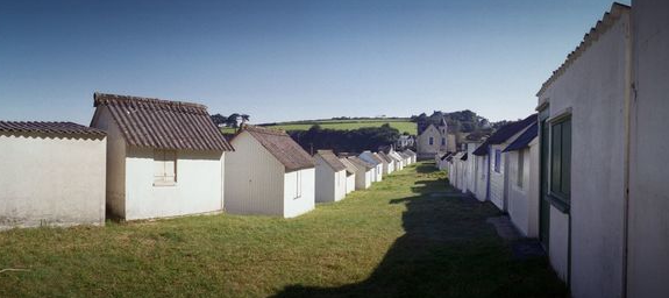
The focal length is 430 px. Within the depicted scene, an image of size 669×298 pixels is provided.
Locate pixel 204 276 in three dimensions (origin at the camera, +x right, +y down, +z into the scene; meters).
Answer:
(-2.53, 2.48, 8.37)

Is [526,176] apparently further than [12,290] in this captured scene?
Yes

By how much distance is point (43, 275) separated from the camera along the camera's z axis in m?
7.77

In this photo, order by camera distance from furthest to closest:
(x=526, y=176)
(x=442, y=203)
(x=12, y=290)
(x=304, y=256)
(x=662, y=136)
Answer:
1. (x=442, y=203)
2. (x=526, y=176)
3. (x=304, y=256)
4. (x=12, y=290)
5. (x=662, y=136)

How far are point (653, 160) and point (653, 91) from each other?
54 centimetres

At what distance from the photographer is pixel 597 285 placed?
498cm

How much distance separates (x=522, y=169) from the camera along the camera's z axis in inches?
540

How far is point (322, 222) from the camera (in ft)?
54.6

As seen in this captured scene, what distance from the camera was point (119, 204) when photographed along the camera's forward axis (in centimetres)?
1316

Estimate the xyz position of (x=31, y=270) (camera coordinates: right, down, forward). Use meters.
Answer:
(-5.57, 2.24, 7.95)

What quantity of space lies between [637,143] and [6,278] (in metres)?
9.45

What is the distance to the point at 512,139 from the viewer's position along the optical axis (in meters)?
16.7

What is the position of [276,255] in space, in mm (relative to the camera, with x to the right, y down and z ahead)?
(-1406, 2571, 10394)

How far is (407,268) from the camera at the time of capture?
363 inches

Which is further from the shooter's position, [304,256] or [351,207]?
[351,207]

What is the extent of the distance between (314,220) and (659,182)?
14.9 metres

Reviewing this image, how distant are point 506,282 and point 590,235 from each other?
2550mm

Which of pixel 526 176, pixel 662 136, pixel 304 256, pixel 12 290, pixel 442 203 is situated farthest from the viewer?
pixel 442 203

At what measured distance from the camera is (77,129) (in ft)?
38.4

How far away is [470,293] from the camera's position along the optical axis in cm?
699

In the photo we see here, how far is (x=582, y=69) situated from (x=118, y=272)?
8.73m

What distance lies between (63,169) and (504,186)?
618 inches

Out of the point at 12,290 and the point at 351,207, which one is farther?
the point at 351,207
